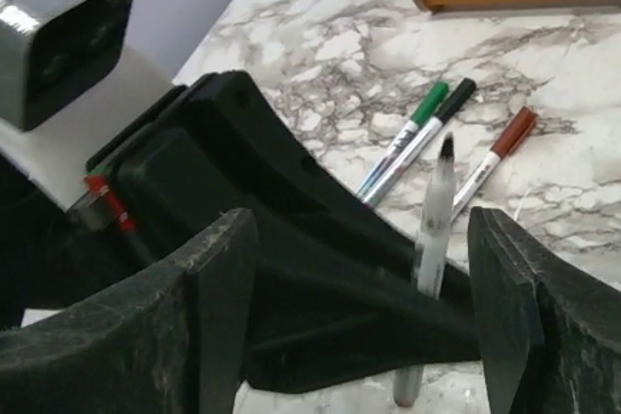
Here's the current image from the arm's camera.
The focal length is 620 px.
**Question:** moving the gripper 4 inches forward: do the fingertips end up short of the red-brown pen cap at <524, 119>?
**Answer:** yes

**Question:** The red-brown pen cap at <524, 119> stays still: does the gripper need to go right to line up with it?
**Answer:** yes

